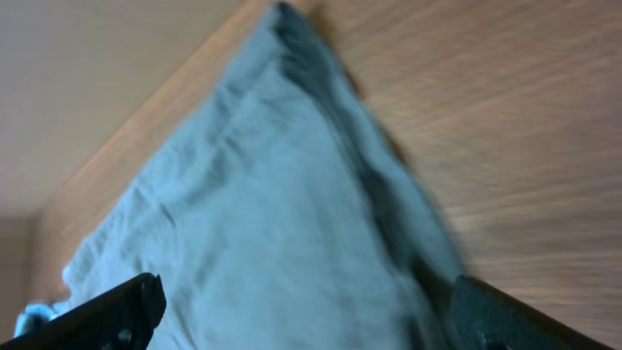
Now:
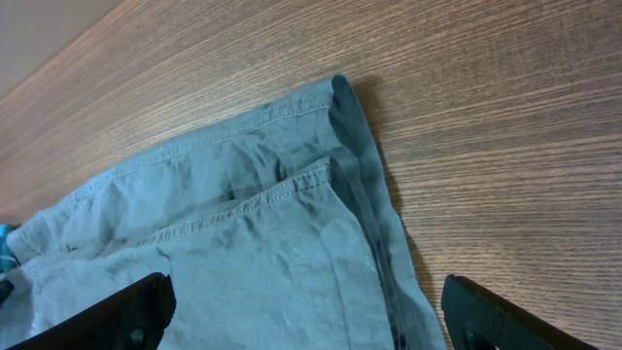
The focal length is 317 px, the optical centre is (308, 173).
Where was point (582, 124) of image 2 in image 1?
out of view
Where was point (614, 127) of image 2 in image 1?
out of view
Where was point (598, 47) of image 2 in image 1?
out of view
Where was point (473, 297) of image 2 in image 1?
on the gripper
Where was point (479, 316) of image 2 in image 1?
on the gripper
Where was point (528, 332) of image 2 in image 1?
on the gripper
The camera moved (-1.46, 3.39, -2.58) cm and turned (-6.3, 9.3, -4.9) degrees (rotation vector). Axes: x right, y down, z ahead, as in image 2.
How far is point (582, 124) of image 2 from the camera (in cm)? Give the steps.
In image 1: out of view, so can't triangulate
Depth ≈ 14.5 cm
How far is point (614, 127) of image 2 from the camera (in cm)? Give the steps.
In image 1: out of view, so can't triangulate
Depth ≈ 13.9 cm
